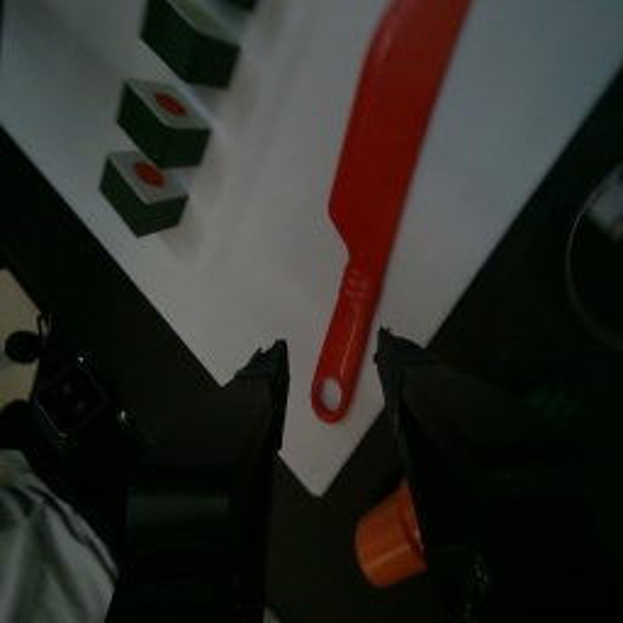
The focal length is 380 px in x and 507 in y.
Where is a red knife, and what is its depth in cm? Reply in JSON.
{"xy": [410, 52], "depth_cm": 17.9}
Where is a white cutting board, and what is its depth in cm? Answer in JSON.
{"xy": [256, 259], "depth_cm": 24.1}
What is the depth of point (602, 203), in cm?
13.2
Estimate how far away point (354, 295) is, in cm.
21.5
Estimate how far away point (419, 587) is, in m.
0.243
